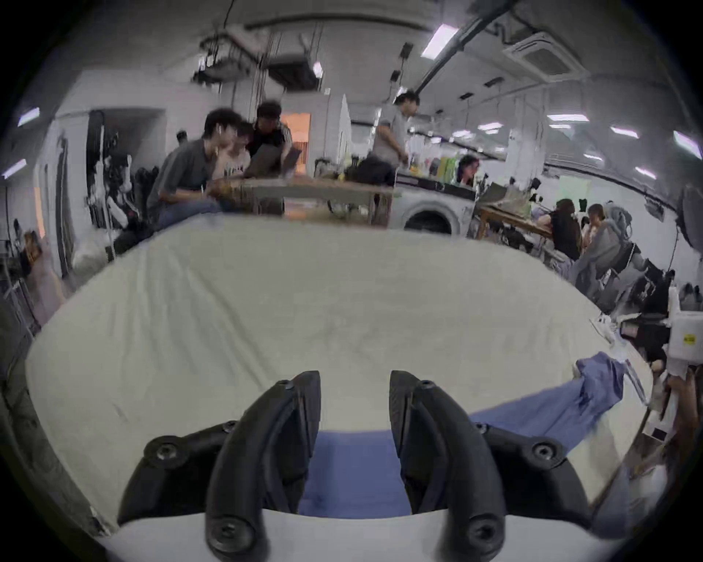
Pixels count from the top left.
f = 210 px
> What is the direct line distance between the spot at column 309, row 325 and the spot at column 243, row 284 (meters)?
~0.188 meters
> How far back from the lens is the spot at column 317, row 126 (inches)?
It's 184.0 inches away.
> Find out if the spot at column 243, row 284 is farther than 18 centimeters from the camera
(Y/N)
Y.
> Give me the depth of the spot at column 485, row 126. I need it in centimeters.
About 503.5 centimeters from the camera.
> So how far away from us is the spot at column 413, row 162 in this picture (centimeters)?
About 134.7 centimeters from the camera.
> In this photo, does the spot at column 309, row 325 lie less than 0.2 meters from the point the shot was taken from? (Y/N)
N.
